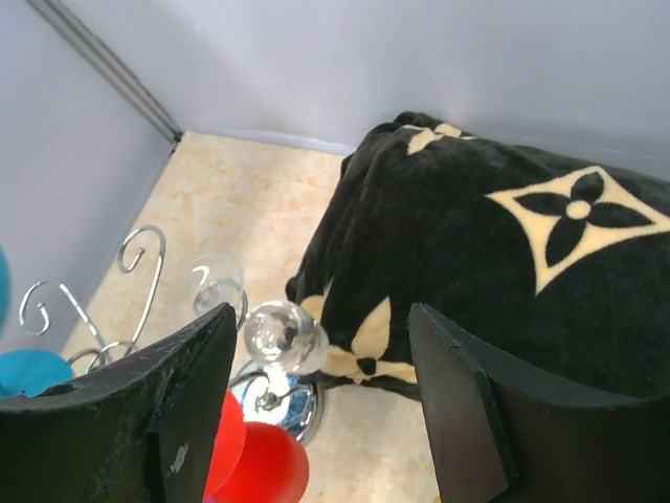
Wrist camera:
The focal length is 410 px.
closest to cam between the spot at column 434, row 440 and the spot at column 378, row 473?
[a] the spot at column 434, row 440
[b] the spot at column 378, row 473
a
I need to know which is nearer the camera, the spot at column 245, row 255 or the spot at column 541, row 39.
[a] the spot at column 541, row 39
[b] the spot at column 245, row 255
a
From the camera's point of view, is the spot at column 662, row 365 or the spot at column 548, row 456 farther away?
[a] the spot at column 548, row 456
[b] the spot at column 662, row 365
b
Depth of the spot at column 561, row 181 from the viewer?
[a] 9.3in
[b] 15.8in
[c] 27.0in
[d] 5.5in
b
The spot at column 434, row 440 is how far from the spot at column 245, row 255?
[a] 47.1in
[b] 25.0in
b
